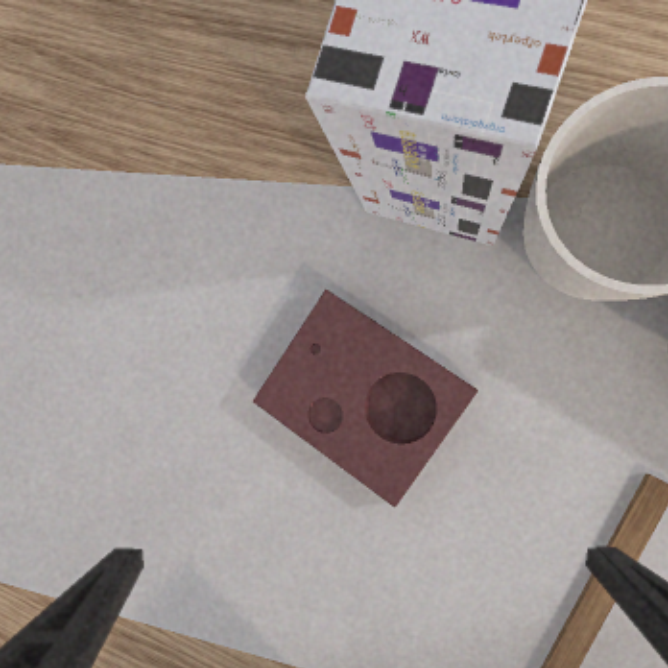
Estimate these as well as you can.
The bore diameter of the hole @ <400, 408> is 4 cm.
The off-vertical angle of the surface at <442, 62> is 90 degrees.
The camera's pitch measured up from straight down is 12 degrees.
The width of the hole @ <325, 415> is 2 cm.
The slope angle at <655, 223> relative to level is 0 degrees.
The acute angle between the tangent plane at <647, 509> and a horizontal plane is 0 degrees.
